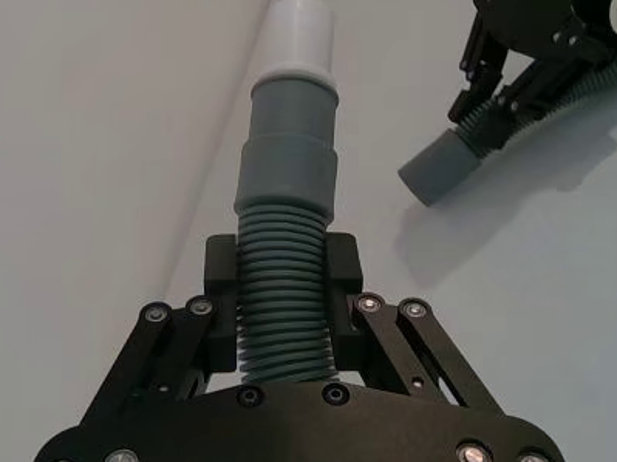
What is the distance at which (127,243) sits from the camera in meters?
0.52

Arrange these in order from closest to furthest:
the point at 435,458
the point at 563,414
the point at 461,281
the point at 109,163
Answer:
the point at 435,458 < the point at 563,414 < the point at 461,281 < the point at 109,163

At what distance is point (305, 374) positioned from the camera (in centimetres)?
14.6

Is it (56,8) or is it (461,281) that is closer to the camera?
(461,281)

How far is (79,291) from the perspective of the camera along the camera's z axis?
0.46 metres

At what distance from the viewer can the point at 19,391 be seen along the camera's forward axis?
0.40 metres

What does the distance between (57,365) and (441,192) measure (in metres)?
0.29

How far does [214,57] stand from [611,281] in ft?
1.66

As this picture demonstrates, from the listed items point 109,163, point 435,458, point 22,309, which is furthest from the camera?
point 109,163

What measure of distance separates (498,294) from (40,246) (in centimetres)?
32.4

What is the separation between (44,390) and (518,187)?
0.34 m

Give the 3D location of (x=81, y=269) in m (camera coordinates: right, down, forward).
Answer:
(-0.179, 0.031, 0.470)

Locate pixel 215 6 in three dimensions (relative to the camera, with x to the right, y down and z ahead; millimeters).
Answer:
(-109, -264, 693)

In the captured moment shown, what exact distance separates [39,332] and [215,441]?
0.37m

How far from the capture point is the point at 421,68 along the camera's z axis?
490mm

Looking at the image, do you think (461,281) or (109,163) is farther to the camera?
(109,163)

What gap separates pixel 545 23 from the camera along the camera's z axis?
28.8cm

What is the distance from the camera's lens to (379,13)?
0.59 metres

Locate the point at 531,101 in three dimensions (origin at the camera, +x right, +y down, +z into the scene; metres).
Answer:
(0.114, -0.067, 0.318)

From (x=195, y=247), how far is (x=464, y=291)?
0.26 m

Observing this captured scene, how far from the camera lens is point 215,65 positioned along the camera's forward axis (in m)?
0.67

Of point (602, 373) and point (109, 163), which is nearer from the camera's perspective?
point (602, 373)

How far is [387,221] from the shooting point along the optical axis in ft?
1.29
